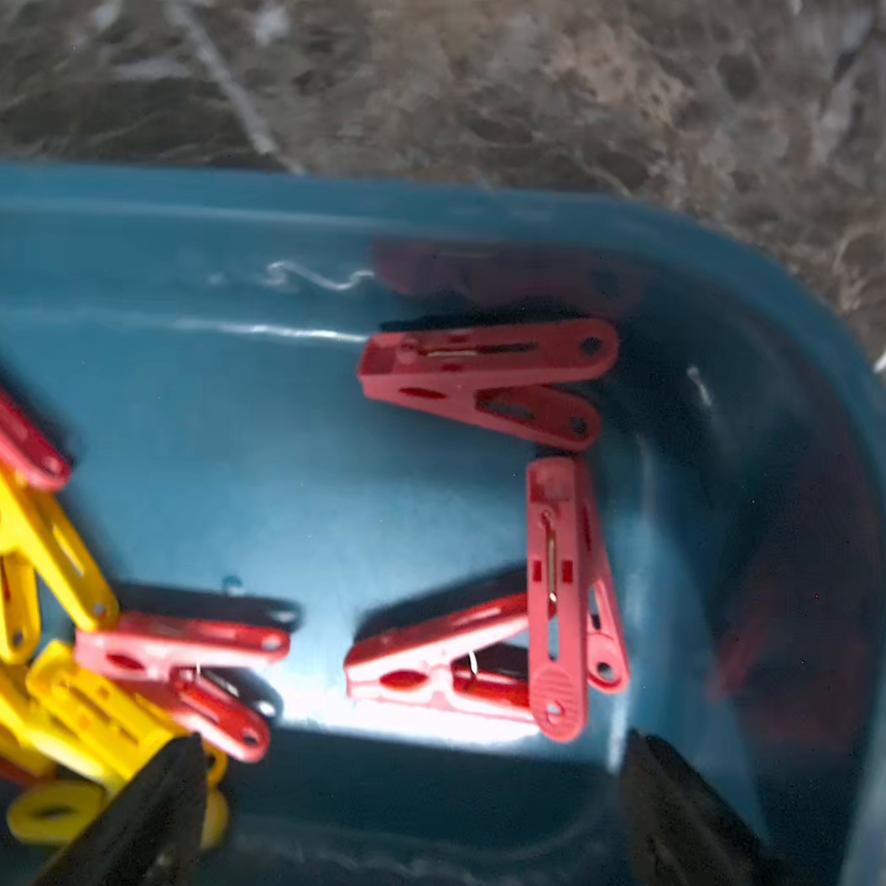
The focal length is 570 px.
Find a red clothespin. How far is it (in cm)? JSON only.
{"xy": [471, 375], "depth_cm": 12.0}
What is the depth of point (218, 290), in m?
0.134
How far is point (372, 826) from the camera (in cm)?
15.7
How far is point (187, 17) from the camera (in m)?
0.137
